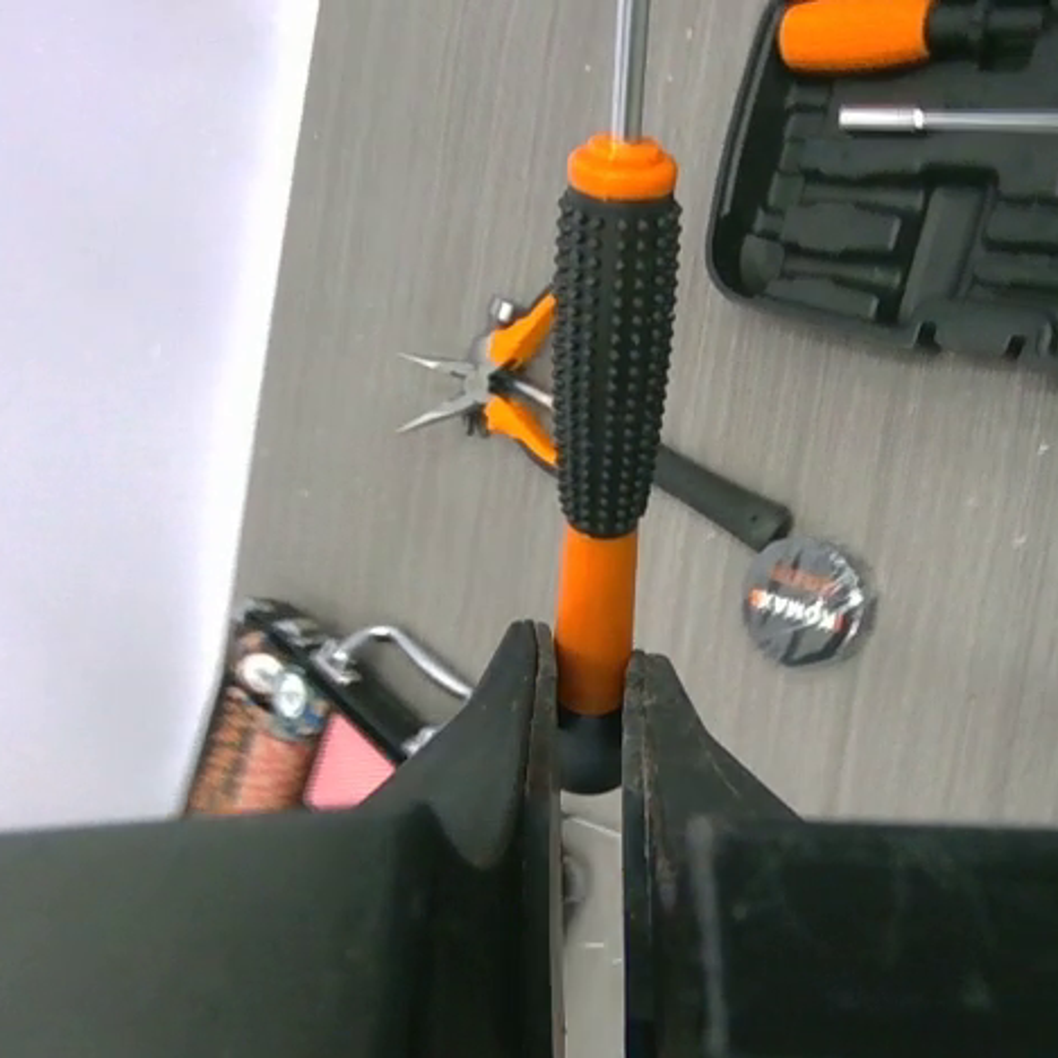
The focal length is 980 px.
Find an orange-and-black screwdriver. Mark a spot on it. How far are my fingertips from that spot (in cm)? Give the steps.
Where the fingertips would meet: at (600, 665), depth ≈ 14.9 cm
Orange-and-black screwdriver: at (618, 236), depth ≈ 10.1 cm
Ahead = object depth − fingertip depth = 10.1 − 14.9 = -4.8 cm
Right of the fingertips ≈ 0.3 cm
Down from the fingertips ≈ -5.0 cm
Straight-line distance = √(ahead² + right² + down²) = √((-4.8)² + 0.3² + (-5.0)²) = 6.9 cm
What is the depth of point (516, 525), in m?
0.521
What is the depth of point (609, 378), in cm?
10.9
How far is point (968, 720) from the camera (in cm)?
36.7
